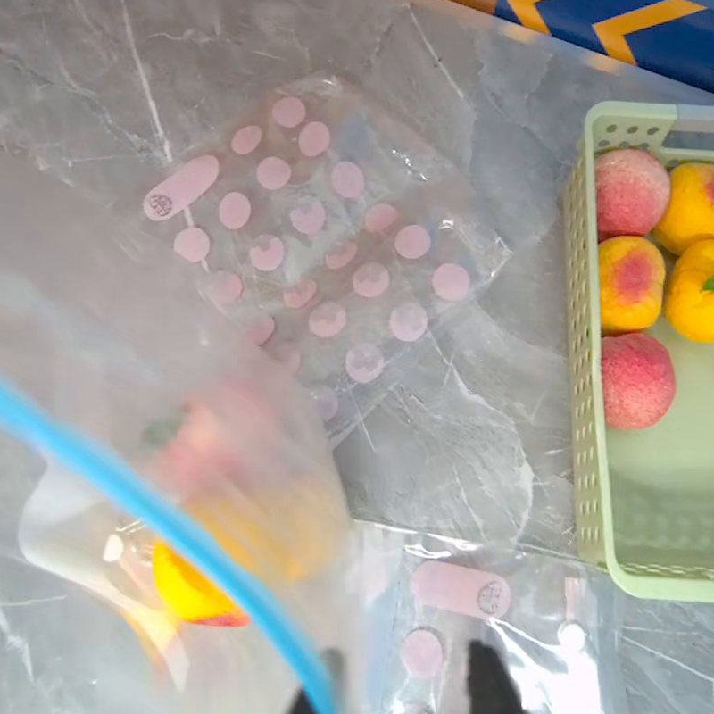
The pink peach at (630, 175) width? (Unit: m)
0.05 metres

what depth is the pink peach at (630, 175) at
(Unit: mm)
414 millimetres

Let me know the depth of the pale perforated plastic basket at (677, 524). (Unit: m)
0.41 metres

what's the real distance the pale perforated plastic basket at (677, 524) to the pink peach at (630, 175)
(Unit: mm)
227 millimetres

